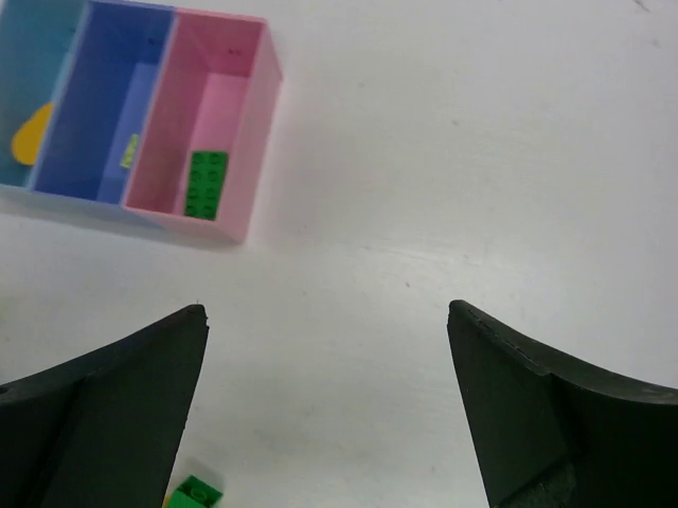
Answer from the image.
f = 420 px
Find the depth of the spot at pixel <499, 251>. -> 36 cm
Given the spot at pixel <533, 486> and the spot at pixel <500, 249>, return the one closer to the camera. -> the spot at pixel <533, 486>
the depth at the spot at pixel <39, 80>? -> 38 cm
